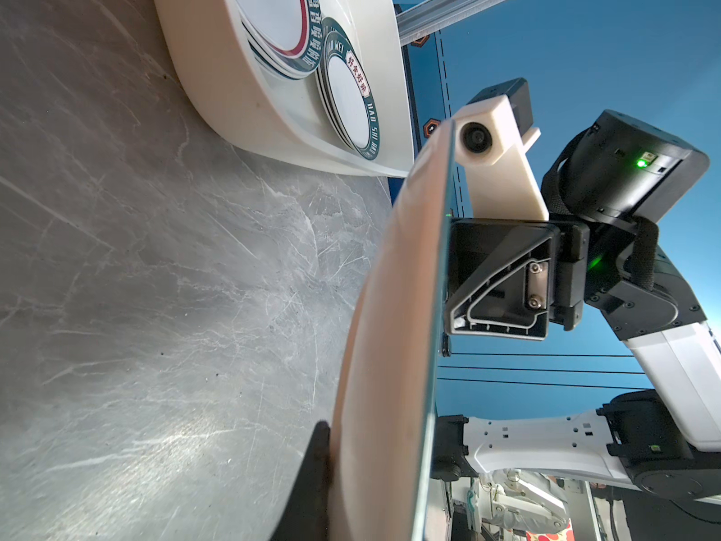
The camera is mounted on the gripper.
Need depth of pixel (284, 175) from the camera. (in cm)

35.2 cm

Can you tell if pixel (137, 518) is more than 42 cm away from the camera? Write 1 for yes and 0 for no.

0

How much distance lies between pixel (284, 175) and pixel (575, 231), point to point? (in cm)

28.6 cm

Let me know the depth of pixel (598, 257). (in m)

0.255 m

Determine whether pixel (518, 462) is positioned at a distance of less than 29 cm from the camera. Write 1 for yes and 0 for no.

0

